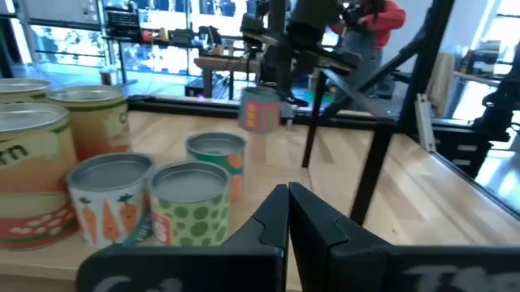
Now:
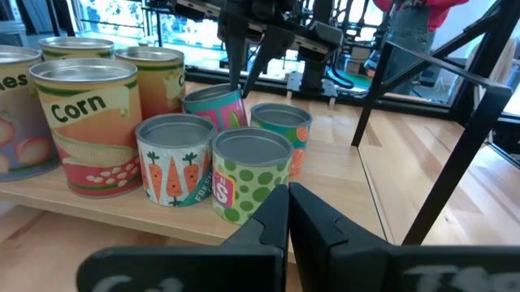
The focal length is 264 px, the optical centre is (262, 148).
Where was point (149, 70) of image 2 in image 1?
[86, 111]
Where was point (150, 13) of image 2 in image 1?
[111, 42]
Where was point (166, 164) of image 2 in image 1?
[99, 207]
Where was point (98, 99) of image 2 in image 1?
[19, 148]
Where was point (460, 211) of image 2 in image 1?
[406, 220]
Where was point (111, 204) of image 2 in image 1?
[42, 255]
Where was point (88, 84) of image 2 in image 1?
[7, 134]
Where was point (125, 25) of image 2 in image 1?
[86, 54]
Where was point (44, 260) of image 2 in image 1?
out of view
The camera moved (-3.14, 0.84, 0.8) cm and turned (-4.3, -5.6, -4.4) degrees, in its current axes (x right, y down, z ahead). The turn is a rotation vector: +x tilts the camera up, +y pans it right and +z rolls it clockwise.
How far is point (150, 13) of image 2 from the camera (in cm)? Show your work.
Same point in image 1: (111, 42)
Lens distortion: small
With the camera's turn undone = (111, 42) rotated by (4.3, 5.6, 4.4) degrees = (148, 14)
Disparity in x = 148 - 150 = -2 px, too small to triangulate
Depth ≈ 353.9 cm
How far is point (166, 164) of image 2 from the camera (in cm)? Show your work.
Same point in image 1: (99, 207)
Lens distortion: small
With the camera's turn undone = (99, 207) rotated by (4.3, 5.6, 4.4) degrees = (131, 173)
Disparity in x = 131 - 166 = -35 px
Pixels from centre = 131 - 262 = -131 px
Depth = (focal length * move right - pixels from centre * move ahead) / disparity = (264 * (-3.14) - (-131) * 0.8) / (-35) = (-828.96 - (-104.8)) / (-35) = -724.16 / (-35) = 20.7 cm
